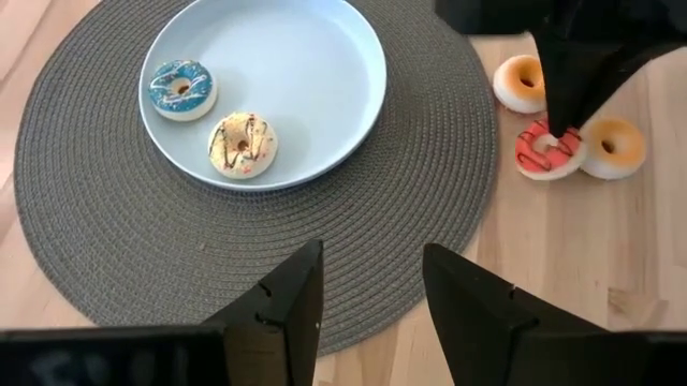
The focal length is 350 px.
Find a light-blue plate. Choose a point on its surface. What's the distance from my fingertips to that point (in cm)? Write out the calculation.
Where the fingertips would meet: at (378, 257), depth ≈ 11.0 cm
Light-blue plate: at (312, 64), depth ≈ 27.9 cm
Ahead = object depth − fingertip depth = 27.9 − 11.0 = 16.9 cm
Right of the fingertips ≈ -3.7 cm
Down from the fingertips ≈ -12.5 cm
Straight-line distance = √(ahead² + right² + down²) = √(16.9² + (-3.7)² + (-12.5)²) = 21.3 cm
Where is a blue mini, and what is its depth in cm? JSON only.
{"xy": [180, 88], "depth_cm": 26.1}
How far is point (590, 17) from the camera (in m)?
0.173
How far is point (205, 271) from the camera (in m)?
0.229
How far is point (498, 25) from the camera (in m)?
0.164
